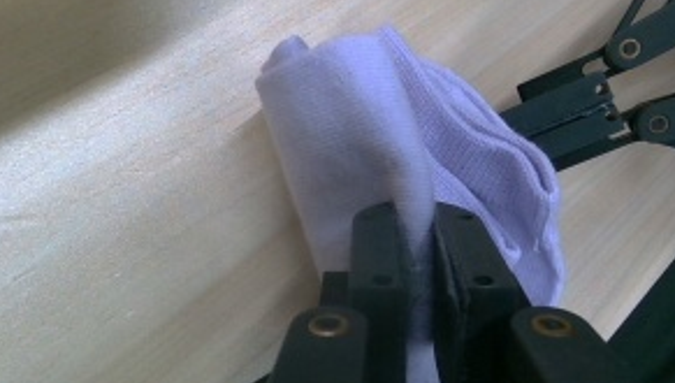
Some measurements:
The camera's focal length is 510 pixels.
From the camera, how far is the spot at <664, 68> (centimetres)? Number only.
19.8

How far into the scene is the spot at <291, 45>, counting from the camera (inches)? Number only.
4.1

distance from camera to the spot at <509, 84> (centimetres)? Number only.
16.9

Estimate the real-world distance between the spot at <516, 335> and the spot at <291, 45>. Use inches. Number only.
2.8

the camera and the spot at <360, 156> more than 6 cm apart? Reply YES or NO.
YES

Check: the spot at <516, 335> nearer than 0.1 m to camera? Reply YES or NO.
YES

